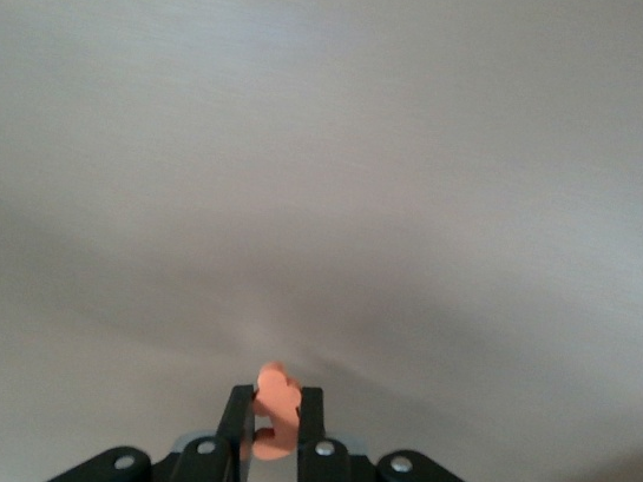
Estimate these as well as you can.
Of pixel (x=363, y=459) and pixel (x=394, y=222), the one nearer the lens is pixel (x=363, y=459).
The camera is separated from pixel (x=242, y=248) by 203 mm.
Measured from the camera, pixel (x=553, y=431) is 222 mm away.
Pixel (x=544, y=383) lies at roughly 218 mm from the camera.
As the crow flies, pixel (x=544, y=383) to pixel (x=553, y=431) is 26 mm.
